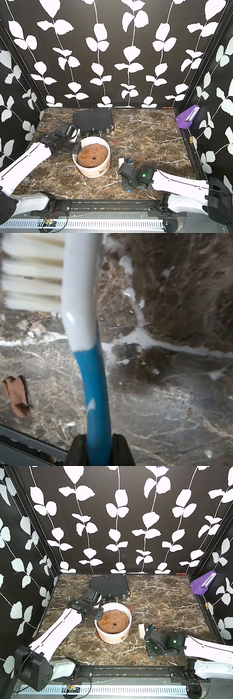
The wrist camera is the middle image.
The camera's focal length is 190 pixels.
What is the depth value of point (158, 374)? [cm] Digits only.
14.7

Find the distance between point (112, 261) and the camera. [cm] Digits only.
13.1

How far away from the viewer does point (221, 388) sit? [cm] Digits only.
14.4

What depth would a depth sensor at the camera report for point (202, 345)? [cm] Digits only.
13.8

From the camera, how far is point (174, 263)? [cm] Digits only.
12.7

